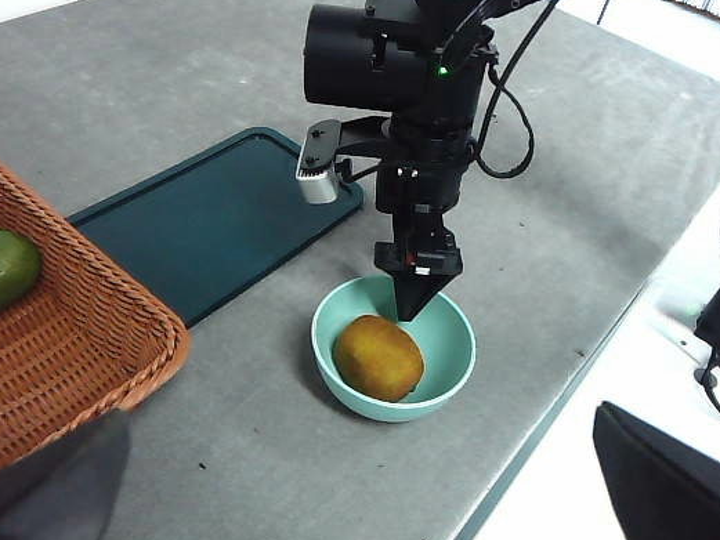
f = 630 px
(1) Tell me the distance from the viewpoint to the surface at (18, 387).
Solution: Roughly 43.8 centimetres
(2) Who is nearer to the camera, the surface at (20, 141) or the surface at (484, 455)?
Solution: The surface at (484, 455)
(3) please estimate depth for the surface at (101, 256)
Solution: Roughly 45.8 centimetres
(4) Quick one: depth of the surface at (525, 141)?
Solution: Roughly 75.0 centimetres
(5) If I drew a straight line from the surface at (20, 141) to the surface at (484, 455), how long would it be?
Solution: Roughly 53.2 centimetres
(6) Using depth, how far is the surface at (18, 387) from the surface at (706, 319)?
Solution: Roughly 55.6 centimetres
